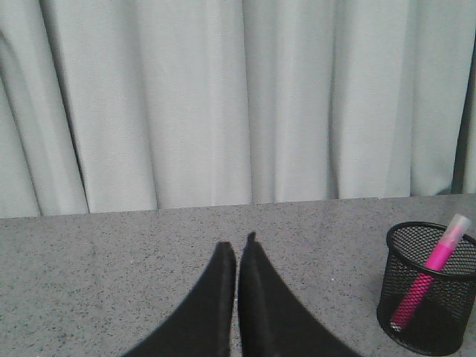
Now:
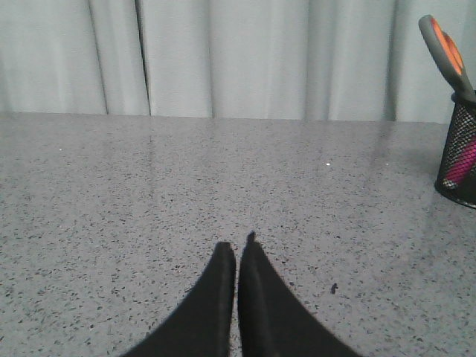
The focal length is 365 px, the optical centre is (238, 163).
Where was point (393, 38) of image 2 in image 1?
[331, 123]
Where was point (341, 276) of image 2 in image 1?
out of view
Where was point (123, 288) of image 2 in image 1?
out of view
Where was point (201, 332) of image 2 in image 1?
on the gripper
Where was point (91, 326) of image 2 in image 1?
out of view
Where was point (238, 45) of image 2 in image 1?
[179, 137]
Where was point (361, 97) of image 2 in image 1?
[305, 180]
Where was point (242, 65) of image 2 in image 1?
[185, 155]
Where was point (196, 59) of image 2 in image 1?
[135, 155]
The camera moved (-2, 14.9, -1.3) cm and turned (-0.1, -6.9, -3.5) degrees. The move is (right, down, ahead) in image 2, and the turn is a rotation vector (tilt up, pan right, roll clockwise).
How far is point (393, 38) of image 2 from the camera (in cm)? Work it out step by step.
Match in image 1: (331, 123)
Lens distortion: small
With the camera's turn undone = (331, 123) rotated by (0.1, 6.9, 3.5) degrees = (382, 128)
Parallax in y = 128 - 38 = 90 px
Pixels from centre = 128 - 163 = -35 px
Depth = (focal length * move down - pixels from centre * move ahead) / parallax = (365 * 14.9 - (-35) * (-1.3)) / 90 = (5438.5 - 45.5) / 90 = 5393 / 90 = 59.9 cm
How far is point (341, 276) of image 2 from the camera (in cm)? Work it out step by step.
Match in image 1: out of view, so can't triangulate
Depth by eye: about 25.3 cm
